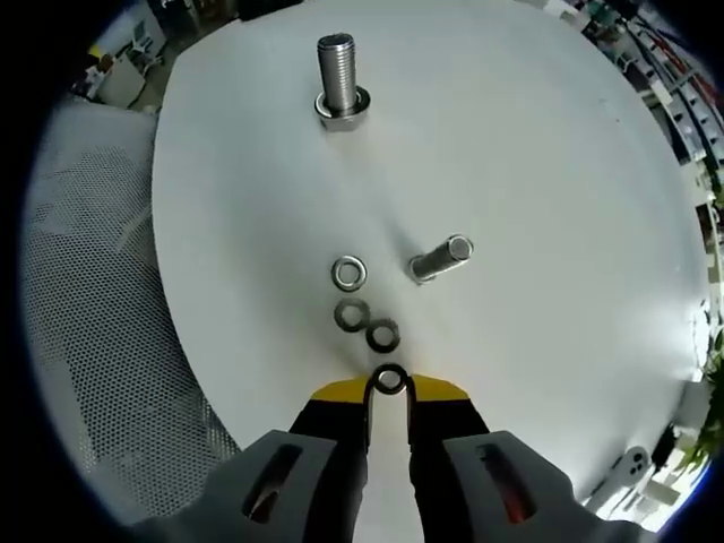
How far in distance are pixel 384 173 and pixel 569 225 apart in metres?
0.153

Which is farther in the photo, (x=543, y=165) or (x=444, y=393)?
(x=543, y=165)

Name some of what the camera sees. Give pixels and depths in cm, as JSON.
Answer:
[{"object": "upright threaded stud", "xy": [337, 70], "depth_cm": 9.4}, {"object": "washer", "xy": [389, 380], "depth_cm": 12.7}]

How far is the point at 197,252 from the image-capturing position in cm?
13.0

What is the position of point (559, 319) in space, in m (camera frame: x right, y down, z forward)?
(0.133, 0.034, 0.137)

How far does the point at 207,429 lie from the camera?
0.388ft

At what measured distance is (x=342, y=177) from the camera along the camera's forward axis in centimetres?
14.0

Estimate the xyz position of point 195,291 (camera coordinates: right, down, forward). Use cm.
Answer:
(-12.4, 1.3, 12.8)

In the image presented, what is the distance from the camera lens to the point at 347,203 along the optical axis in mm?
138

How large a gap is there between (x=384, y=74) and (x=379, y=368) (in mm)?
226

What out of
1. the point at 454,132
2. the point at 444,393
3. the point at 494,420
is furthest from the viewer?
the point at 454,132

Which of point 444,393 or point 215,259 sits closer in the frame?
point 444,393

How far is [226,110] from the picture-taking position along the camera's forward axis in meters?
0.144

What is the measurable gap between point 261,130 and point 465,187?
15.4 centimetres

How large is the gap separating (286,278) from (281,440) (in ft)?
0.306

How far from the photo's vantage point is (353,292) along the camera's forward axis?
0.436 feet

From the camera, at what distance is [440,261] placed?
0.088 m

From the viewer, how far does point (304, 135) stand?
143 millimetres
